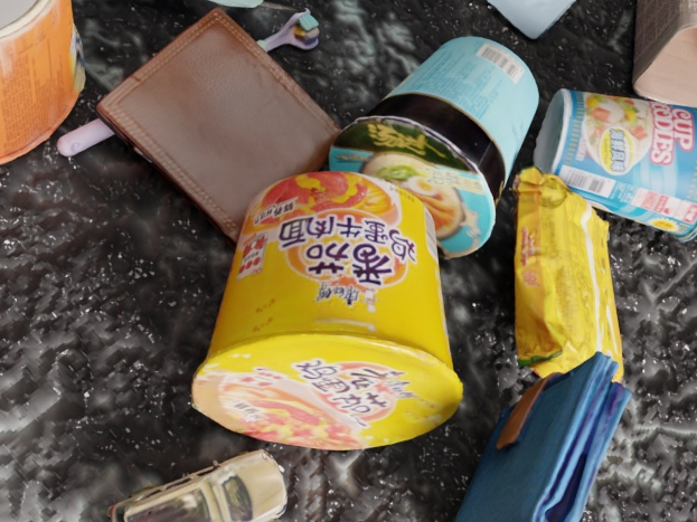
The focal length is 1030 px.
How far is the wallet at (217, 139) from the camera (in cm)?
62.6
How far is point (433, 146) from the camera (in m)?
0.60
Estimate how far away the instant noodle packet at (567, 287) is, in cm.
64.1
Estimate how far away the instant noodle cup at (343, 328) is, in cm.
55.8
